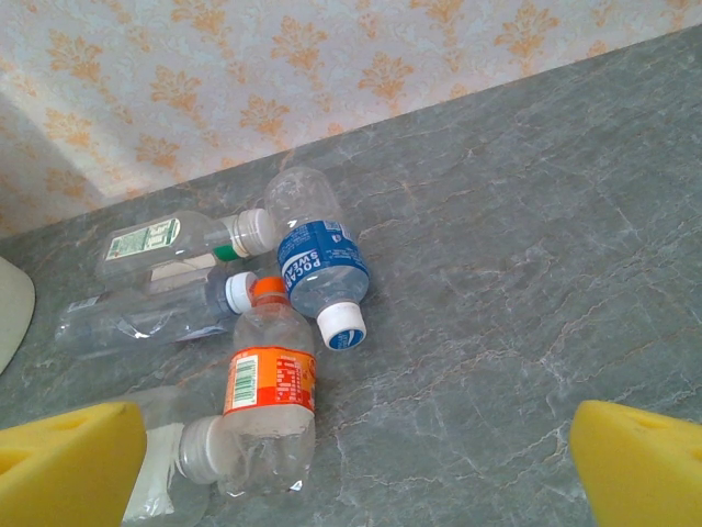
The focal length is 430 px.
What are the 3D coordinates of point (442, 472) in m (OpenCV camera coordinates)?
(0.053, 0.128, 0.257)

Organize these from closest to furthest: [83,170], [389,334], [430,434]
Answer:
[430,434]
[389,334]
[83,170]

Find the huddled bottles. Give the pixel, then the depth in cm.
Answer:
(319, 265), 29.7 cm

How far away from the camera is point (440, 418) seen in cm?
27.5

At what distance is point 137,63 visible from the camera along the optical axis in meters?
0.428

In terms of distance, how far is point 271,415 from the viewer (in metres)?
0.254

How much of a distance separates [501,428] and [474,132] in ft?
0.899

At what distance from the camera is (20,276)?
1.612 ft

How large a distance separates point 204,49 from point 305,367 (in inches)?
12.99

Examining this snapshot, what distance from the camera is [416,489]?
25.7cm

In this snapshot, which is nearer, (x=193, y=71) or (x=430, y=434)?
(x=430, y=434)

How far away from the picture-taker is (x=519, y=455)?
0.819ft

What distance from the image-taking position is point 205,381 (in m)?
0.350

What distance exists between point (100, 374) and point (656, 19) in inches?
24.60

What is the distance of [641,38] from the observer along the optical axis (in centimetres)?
41.9

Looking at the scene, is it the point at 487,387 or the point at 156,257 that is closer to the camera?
the point at 487,387

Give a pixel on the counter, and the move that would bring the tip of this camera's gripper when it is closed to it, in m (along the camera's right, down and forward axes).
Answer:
[527,286], offset (0.123, -0.016, 0.214)

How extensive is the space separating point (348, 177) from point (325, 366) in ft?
0.651

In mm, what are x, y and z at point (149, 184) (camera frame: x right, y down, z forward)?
(-262, -95, 543)
